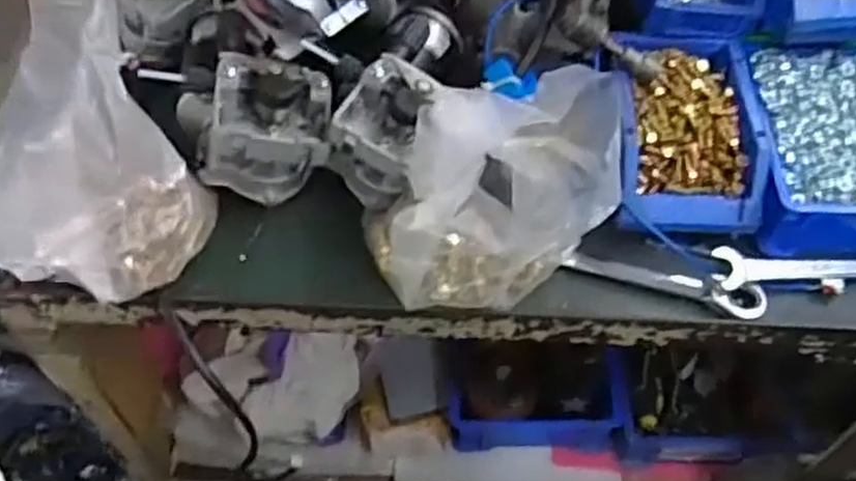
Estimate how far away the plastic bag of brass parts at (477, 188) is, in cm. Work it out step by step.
Opposite edges: (364, 218), (608, 218)
Real span ≈ 17.7 cm
Span in pixels = 608 − 364 = 244 px
Focal length ≈ 770 px
Distance = focal length × real span / span in pixels = 770 × 17.7 / 244 = 55.9 cm
